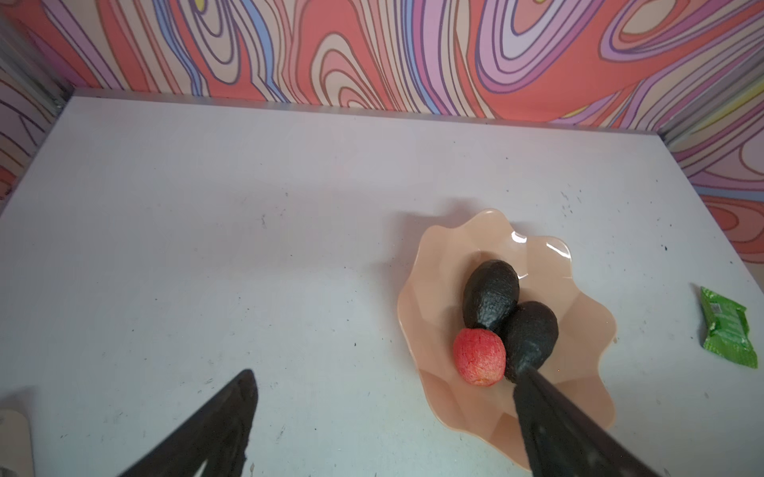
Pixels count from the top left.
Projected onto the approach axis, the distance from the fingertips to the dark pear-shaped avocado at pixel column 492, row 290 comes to 7.4 in.
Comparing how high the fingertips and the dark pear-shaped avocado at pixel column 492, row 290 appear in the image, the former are lower.
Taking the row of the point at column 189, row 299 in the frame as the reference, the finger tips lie below it.
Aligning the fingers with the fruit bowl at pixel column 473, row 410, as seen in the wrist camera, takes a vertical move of 7.4 in down.
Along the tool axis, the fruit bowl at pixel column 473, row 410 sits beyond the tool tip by 4.3 in.
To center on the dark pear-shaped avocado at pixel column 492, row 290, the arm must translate right.
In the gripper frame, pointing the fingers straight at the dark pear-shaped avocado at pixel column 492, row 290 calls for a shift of 5.1 in right and 4.2 in down.
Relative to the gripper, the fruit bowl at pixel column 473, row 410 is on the right.
